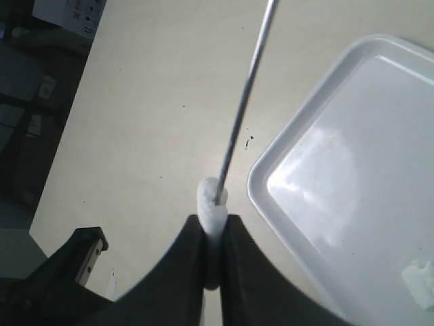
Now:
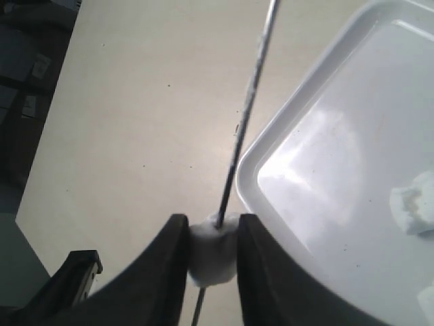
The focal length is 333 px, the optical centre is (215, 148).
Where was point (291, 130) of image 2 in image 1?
[295, 143]
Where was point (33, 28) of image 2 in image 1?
[40, 50]
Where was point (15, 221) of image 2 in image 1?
[29, 233]
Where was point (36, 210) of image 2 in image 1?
[53, 222]
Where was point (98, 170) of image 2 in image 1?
[116, 182]
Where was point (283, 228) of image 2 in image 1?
[290, 226]
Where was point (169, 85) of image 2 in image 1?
[184, 106]
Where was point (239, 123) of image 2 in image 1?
[249, 139]
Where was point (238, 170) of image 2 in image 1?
[249, 178]
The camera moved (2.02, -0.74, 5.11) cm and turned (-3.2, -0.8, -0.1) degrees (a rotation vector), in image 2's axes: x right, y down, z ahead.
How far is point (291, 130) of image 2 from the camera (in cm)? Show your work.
Match in image 1: (295, 143)
Lens distortion: small
Corrected for the turn = (295, 143) rotated by (3.2, 0.8, 0.1) degrees = (300, 124)
Disparity in x = 300 - 291 = 9 px, too small to triangulate
Depth: about 27.2 cm
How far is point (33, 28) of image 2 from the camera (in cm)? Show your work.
Match in image 1: (40, 50)
Lens distortion: small
Corrected for the turn = (40, 50) rotated by (3.2, 0.8, 0.1) degrees = (43, 30)
Disparity in x = 43 - 33 = 10 px
Pixels from centre = 43 - 215 = -172 px
Depth = (focal length * move right - pixels from centre * move ahead) / disparity = (333 * 2.02 - (-172) * 5.11) / 10 = (672.66 - (-878.92)) / 10 = 1551.58 / 10 = 155.2 cm
